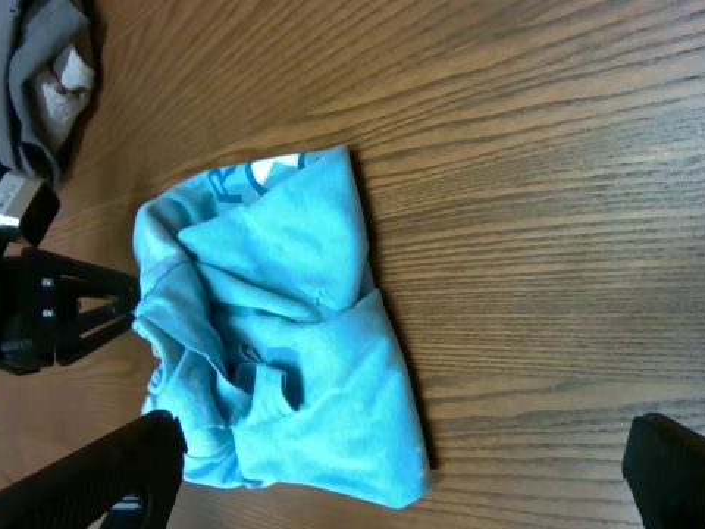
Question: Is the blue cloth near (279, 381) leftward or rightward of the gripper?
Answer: left

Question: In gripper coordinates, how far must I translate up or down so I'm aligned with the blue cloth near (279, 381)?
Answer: down: 107 mm

